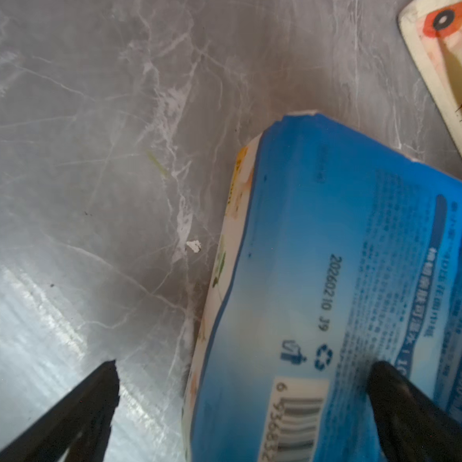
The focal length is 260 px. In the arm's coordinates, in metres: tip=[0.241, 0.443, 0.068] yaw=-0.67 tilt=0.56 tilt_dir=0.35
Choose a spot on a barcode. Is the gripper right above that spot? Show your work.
Barcode: at (298, 395)
Going straight down, the gripper lands at: (246, 377)
Offset right in the image ≈ 0.008 m
Offset up in the image ≈ 0.005 m, ignoring height (the point only appears below the landing spot because of the viewpoint)
Image right, in the arm's axes = (cos(yaw), sin(yaw)) = (cos(-0.67), sin(-0.67)) = (0.784, -0.621)
Image up, in the arm's axes = (-sin(yaw), cos(yaw)) = (0.621, 0.784)
Move = offset right × image right + offset up × image up = 0.008 × (0.784, -0.621) + 0.005 × (0.621, 0.784) = (0.009, -0.001) m
New position = tip + move = (0.241, 0.443) + (0.009, -0.001) = (0.250, 0.442) m
Length of the move = √(0.009² + (-0.001)²) = 0.009 m
Lined up (within 0.02 m)? 0.009 < 0.02, so yes
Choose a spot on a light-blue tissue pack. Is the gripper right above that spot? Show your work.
Light-blue tissue pack: at (335, 269)
Going straight down, the gripper lands at: (246, 377)
Offset right in the image ≈ 0.020 m
Offset up in the image ≈ 0.039 m
Image right, in the arm's axes = (cos(yaw), sin(yaw)) = (cos(-0.67), sin(-0.67)) = (0.784, -0.621)
Image up, in the arm's axes = (-sin(yaw), cos(yaw)) = (0.621, 0.784)
Move = offset right × image right + offset up × image up = 0.020 × (0.784, -0.621) + 0.039 × (0.621, 0.784) = (0.040, 0.018) m
New position = tip + move = (0.241, 0.443) + (0.040, 0.018) = (0.281, 0.461) m
Length of the move = √(0.040² + 0.018²) = 0.044 m
Lined up (within 0.02 m)? 0.044 ≥ 0.02, so no
